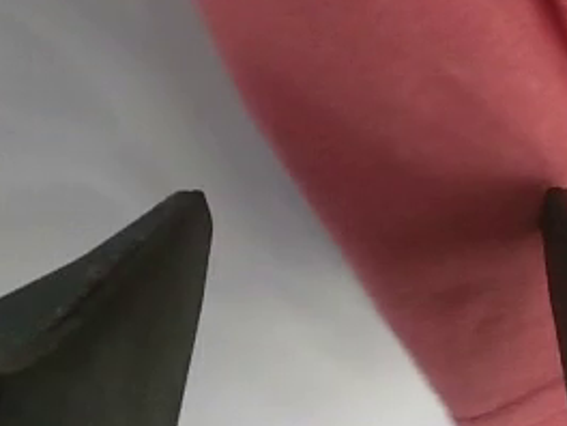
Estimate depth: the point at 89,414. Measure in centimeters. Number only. 9.7
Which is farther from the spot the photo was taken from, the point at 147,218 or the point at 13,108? point at 13,108
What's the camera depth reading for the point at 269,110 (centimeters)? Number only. 15.6
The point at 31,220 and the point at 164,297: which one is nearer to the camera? point at 164,297
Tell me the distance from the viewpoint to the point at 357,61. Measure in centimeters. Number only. 14.6
